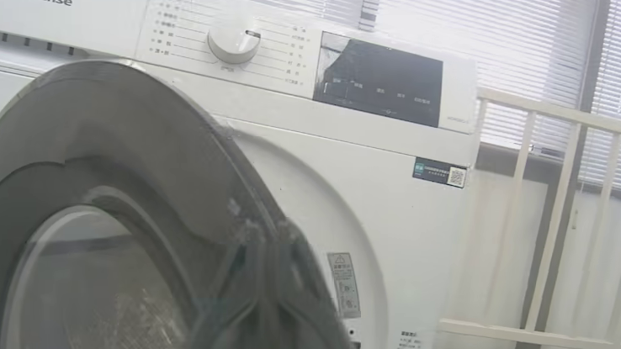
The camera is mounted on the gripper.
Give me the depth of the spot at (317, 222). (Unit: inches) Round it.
19 inches.
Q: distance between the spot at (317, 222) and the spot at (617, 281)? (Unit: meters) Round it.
1.82 meters.
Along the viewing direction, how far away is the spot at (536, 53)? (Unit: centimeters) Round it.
180 centimeters.
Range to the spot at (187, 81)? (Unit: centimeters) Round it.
43 centimeters.
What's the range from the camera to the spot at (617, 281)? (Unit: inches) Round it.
69 inches.
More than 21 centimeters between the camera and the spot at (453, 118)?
Yep.
